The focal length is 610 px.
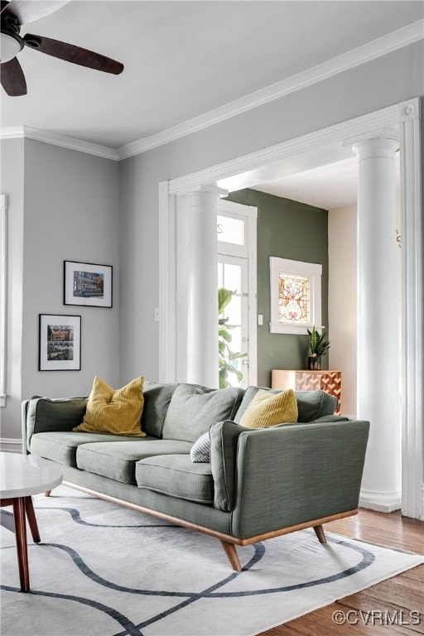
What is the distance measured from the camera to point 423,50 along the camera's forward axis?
3.79m

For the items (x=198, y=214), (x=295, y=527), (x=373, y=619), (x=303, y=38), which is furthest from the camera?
(x=198, y=214)

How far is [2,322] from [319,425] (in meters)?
3.58

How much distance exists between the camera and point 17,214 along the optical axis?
18.4 feet

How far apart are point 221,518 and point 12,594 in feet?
3.03

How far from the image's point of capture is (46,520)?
141 inches

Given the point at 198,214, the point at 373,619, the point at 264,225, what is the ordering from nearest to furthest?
the point at 373,619 < the point at 198,214 < the point at 264,225

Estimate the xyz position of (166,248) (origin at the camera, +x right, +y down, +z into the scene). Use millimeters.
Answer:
(-419, -650, 5699)

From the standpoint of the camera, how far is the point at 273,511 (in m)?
2.80

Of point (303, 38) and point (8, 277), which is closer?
point (303, 38)

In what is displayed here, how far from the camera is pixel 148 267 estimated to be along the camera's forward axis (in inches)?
232

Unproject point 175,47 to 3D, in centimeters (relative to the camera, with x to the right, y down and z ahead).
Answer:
(-24, -179, 407)

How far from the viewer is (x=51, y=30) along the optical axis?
3.87 metres

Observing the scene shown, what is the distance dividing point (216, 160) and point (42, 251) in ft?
5.98

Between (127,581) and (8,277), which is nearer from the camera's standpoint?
(127,581)

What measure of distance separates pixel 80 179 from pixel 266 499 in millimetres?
4179

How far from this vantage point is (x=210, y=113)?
17.0 ft

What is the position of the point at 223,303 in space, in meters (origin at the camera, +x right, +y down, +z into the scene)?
(0.12, -0.15, 6.48)

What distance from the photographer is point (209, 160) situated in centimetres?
527

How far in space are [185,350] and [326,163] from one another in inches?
82.0

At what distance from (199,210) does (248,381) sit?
2.53 metres

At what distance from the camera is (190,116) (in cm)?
528

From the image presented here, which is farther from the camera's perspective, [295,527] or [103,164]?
[103,164]
